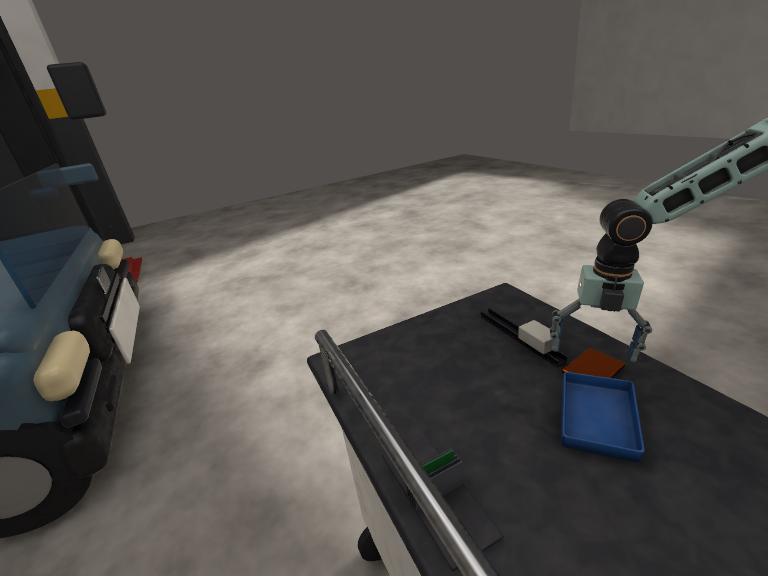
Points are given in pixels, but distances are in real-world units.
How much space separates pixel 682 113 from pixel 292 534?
8.179 metres

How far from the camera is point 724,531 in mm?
537

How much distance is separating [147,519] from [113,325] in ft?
3.043

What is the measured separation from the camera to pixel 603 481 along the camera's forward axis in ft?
2.035

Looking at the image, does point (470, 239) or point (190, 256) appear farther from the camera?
point (190, 256)

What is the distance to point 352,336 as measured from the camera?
96.85 inches

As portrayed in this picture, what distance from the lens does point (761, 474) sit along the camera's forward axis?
23.64 inches

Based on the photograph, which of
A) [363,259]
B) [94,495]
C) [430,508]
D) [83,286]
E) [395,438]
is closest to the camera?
[430,508]

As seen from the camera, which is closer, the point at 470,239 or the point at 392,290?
the point at 392,290

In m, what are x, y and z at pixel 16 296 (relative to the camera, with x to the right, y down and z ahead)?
(-1.504, 0.035, 1.612)

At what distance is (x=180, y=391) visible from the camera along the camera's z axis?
85.85 inches

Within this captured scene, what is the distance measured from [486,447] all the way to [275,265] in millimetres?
3213

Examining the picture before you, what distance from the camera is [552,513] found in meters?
0.586

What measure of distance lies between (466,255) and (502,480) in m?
2.807

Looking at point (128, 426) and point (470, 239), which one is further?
point (470, 239)

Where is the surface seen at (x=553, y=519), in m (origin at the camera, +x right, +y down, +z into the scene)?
(0.249, 0.340, 0.578)

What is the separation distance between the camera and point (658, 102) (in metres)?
6.730

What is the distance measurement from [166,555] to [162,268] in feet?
10.296

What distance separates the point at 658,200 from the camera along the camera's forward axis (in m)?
0.632

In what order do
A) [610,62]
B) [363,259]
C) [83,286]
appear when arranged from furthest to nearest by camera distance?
1. [610,62]
2. [363,259]
3. [83,286]

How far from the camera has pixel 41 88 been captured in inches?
158.27

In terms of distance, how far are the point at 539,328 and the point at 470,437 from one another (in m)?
0.323

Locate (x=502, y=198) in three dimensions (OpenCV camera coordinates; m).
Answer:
(1.402, -1.059, 4.660)
